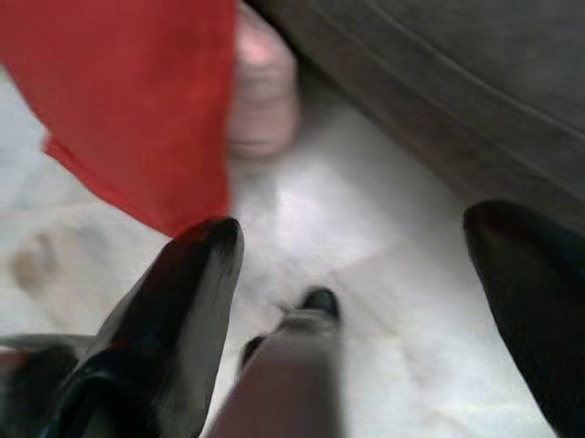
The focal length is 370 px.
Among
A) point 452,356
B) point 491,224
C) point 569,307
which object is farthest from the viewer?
point 452,356

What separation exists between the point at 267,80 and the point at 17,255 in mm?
729

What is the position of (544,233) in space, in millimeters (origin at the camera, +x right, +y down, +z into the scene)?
(51, 4, 74)

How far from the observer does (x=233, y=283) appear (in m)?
0.096

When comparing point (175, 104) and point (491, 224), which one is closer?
point (491, 224)

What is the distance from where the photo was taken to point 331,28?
0.287 metres

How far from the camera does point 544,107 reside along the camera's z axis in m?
0.237

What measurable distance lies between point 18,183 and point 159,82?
0.695 meters

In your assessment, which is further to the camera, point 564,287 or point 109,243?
point 109,243

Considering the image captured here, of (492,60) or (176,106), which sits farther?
(176,106)

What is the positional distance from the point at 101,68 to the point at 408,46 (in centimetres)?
23.9

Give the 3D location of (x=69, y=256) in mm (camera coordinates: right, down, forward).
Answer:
(-454, 86, 762)

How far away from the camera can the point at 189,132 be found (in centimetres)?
36.6

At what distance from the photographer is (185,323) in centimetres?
6.1

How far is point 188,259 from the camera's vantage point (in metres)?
0.071

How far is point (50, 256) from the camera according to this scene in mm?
771

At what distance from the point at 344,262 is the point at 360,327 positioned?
114mm

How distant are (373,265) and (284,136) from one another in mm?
271

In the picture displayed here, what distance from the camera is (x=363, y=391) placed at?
24.71 inches

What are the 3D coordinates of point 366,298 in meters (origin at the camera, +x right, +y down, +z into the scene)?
(0.131, 0.143, 0.630)

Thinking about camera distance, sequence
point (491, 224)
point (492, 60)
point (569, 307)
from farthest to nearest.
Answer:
point (492, 60)
point (491, 224)
point (569, 307)

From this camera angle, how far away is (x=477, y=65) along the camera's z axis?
24.1cm

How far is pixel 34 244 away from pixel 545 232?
925 millimetres
